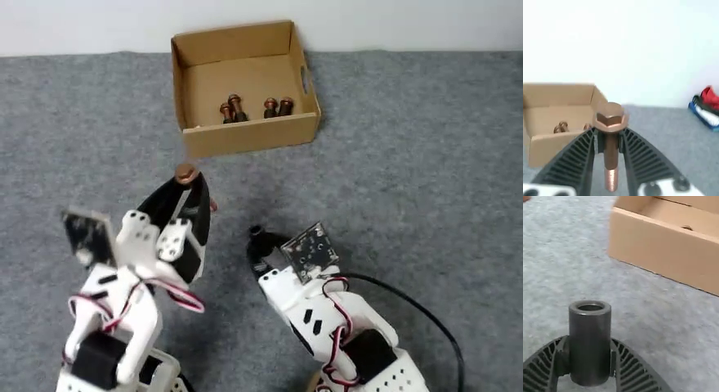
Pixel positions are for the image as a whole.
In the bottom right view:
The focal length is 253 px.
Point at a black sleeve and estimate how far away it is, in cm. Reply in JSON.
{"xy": [590, 342], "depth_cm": 11.9}
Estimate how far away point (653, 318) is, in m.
0.27
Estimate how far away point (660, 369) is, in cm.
23.4
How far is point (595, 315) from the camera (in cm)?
11.6
